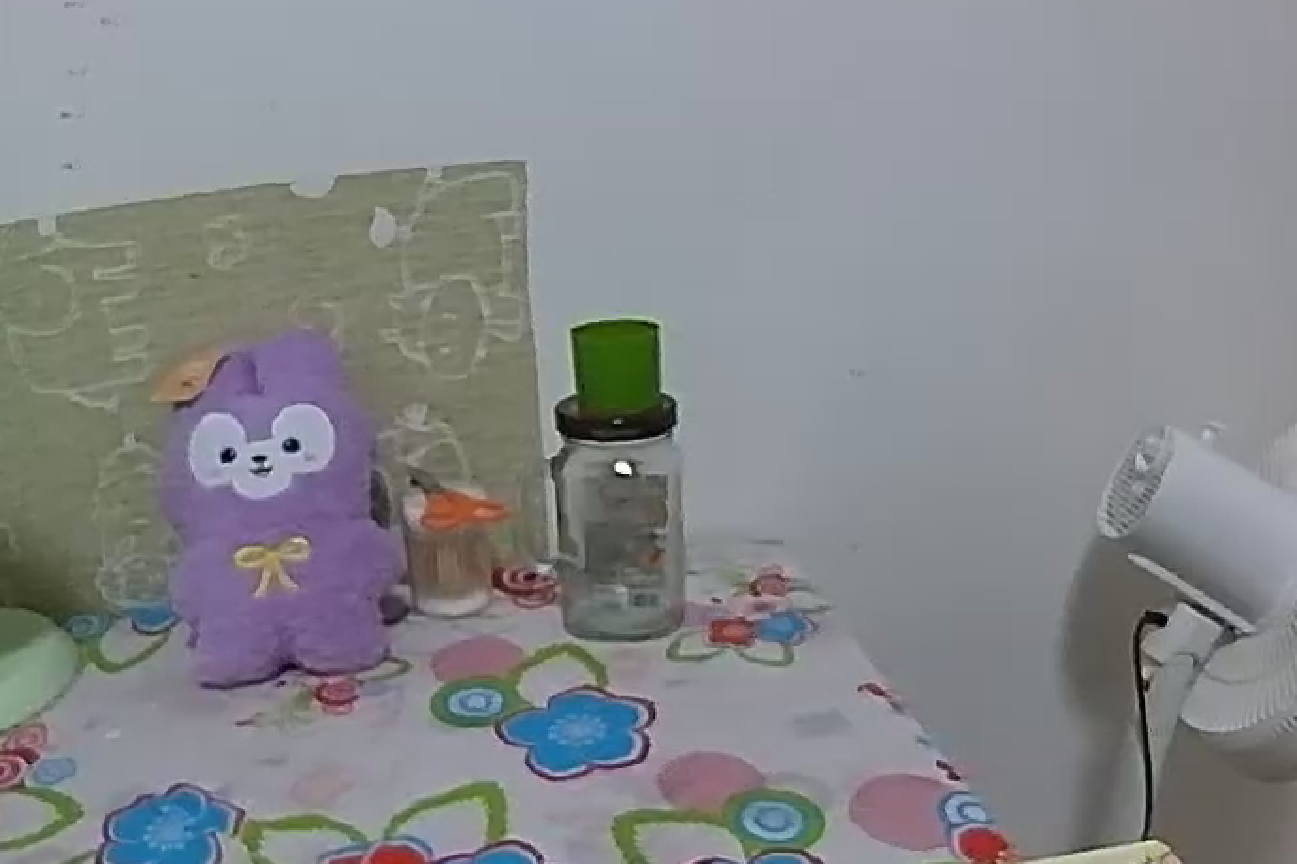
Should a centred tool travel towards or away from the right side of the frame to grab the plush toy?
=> away from
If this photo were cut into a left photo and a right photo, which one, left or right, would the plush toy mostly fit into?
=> left
